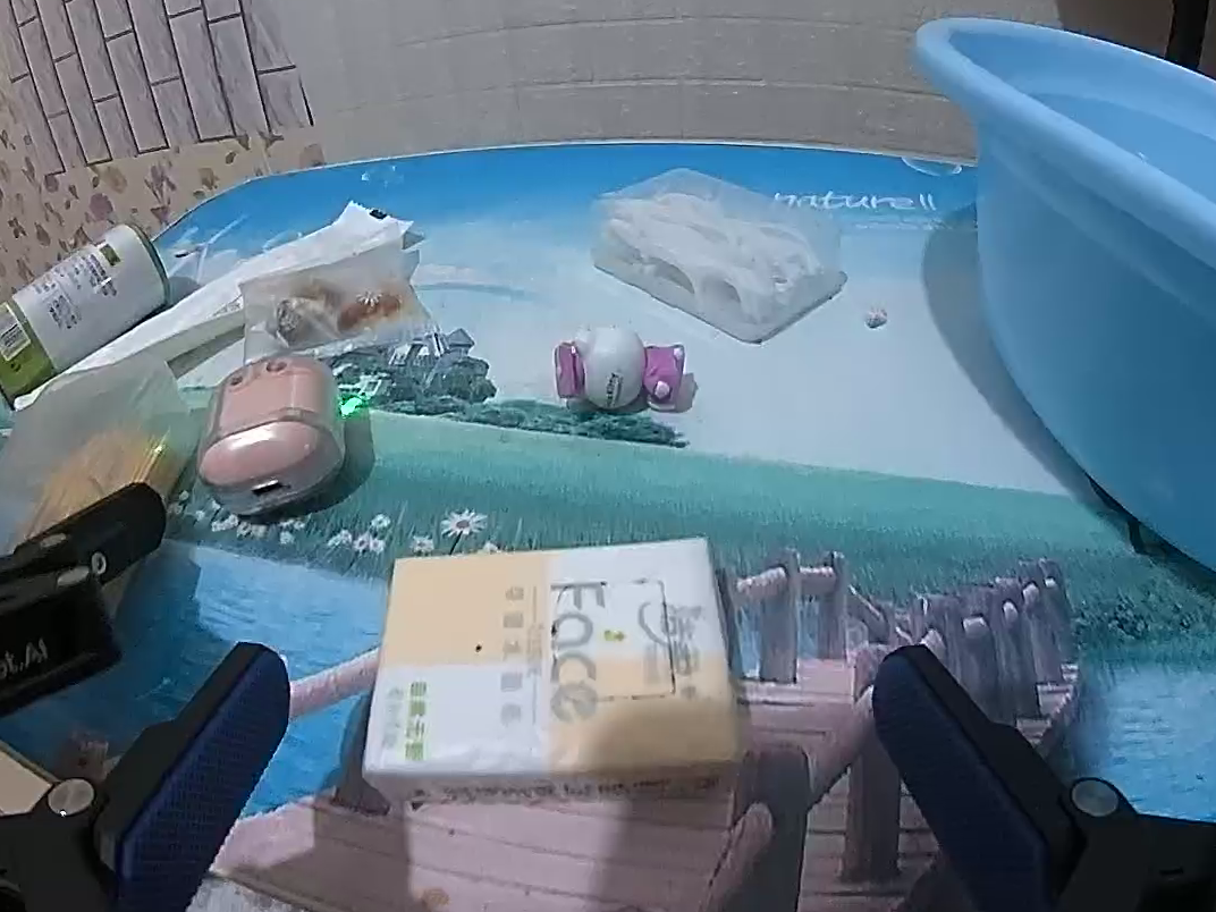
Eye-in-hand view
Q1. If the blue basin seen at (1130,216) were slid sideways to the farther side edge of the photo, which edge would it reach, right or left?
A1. left

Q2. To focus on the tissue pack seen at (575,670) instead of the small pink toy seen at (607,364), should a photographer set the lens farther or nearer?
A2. nearer

